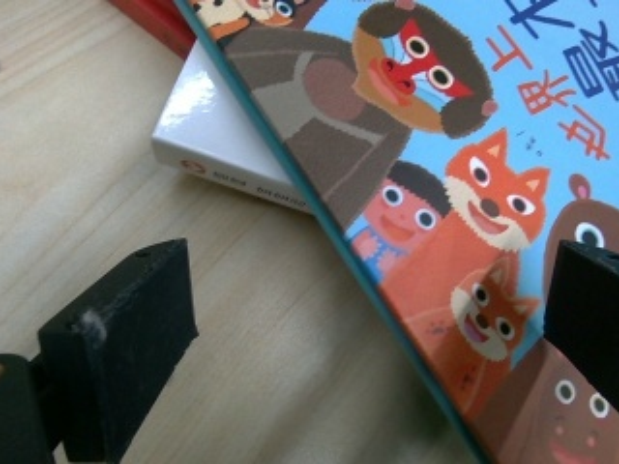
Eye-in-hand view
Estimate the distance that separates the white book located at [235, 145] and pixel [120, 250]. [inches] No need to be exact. 2 inches.
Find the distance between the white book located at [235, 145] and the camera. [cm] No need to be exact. 11 centimetres.
